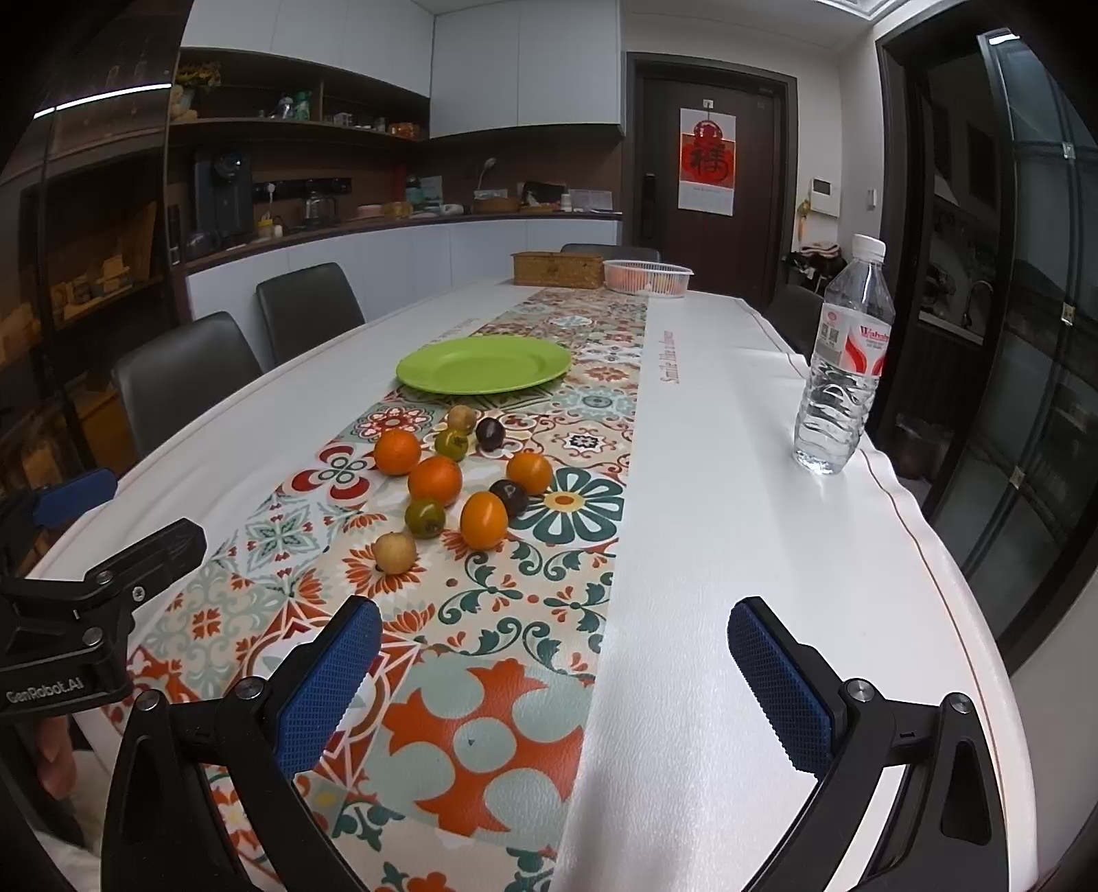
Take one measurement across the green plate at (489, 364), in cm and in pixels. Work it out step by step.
Physical size ≈ 22.0 cm
Edges: (396, 370), (570, 359)
Size in the image = √((570 - 396)² + (370 - 359)²) = 174 px
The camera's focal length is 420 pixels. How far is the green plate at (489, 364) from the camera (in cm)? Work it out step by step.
Depth = focal length × physical size / size in the image = 420 × 22.0 / 174 = 53.1 cm
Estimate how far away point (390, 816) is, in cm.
12.4
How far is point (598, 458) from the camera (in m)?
0.360
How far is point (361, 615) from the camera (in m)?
0.096
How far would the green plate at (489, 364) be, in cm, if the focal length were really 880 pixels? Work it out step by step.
Depth = focal length × physical size / size in the image = 880 × 22.0 / 174 = 111.3 cm
